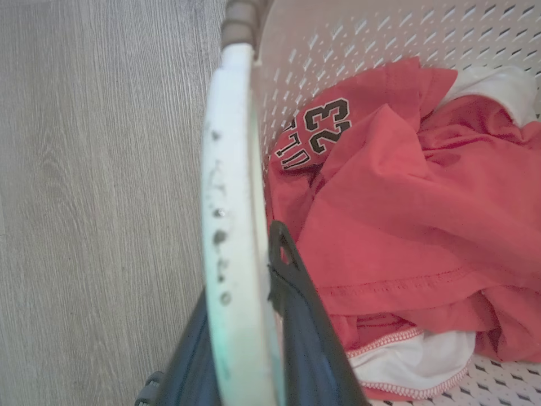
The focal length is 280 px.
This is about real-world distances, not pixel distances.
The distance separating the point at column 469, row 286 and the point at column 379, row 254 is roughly 5.1 centimeters.
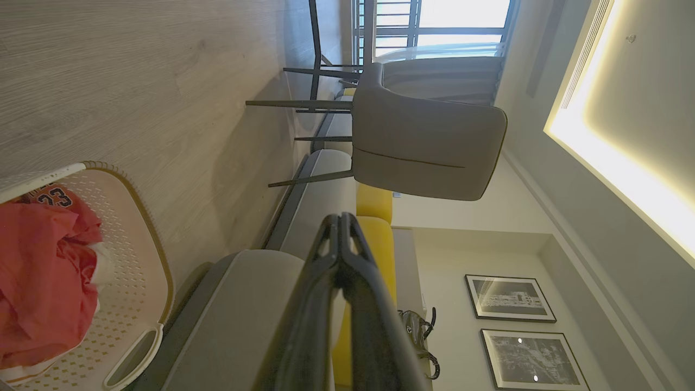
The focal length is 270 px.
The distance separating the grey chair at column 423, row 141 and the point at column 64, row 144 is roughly 91.6 centimeters.
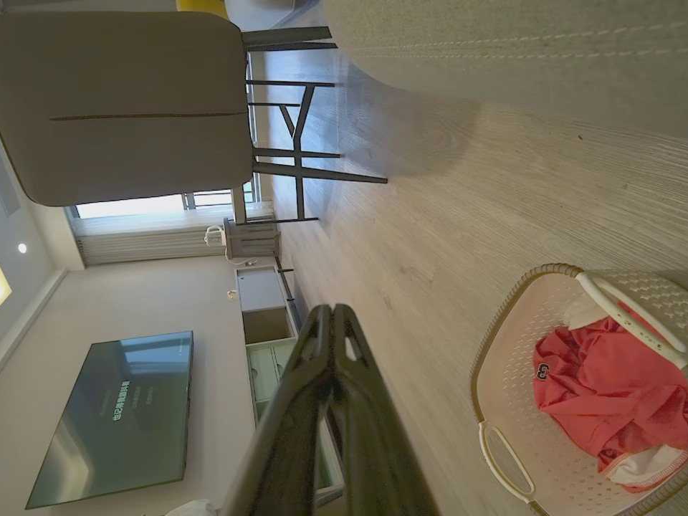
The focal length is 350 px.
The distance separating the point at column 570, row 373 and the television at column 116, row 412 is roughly 221.5 centimeters.
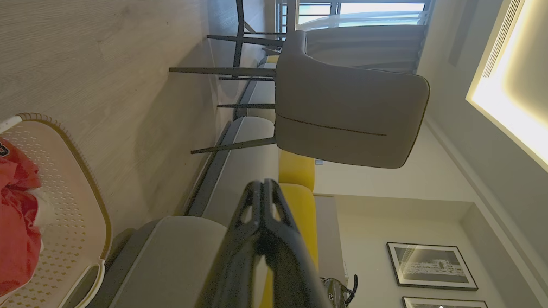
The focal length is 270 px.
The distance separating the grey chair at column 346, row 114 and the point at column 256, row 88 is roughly 133.3 centimeters.
